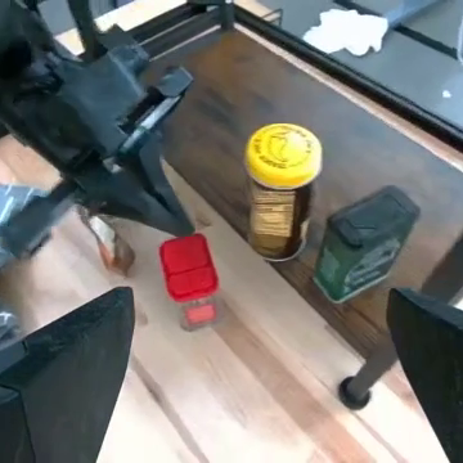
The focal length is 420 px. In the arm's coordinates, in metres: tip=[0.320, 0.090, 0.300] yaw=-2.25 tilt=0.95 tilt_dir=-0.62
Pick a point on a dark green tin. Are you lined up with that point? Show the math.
Dark green tin: at (364, 245)
Spot straight below the gripper: (265, 448)
Offset right in the picture ≈ 0.067 m
Offset up in the picture ≈ 0.092 m
Picture right, in the arm's axes = (cos(yaw), sin(yaw)) = (cos(-2.25), sin(-2.25)) = (-0.628, -0.778)
Picture up, in the arm's axes = (-sin(yaw), cos(yaw)) = (0.778, -0.628)
Move = offset right × picture right + offset up × picture up = 0.067 × (-0.628, -0.778) + 0.092 × (0.778, -0.628) = (0.029, -0.110) m
Target = tip + move = (0.320, 0.090) + (0.029, -0.110) = (0.349, -0.020) m
Distance to move = √(0.029² + (-0.110)²) = 0.114 m
Lined up (within 0.02 m)? 0.114 ≥ 0.02, so no
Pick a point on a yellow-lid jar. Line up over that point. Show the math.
Yellow-lid jar: at (281, 192)
Spot straight below the gripper: (265, 448)
Offset right in the picture ≈ 0.018 m
Offset up in the picture ≈ 0.134 m
Picture right, in the arm's axes = (cos(yaw), sin(yaw)) = (cos(-2.25), sin(-2.25)) = (-0.628, -0.778)
Picture up, in the arm's axes = (-sin(yaw), cos(yaw)) = (0.778, -0.628)
Move = offset right × picture right + offset up × picture up = 0.018 × (-0.628, -0.778) + 0.134 × (0.778, -0.628) = (0.093, -0.098) m
Target = tip + move = (0.320, 0.090) + (0.093, -0.098) = (0.413, -0.008) m
Distance to move = √(0.093² + (-0.098)²) = 0.135 m
Lined up before the move (within 0.02 m)? 0.135 ≥ 0.02, so no
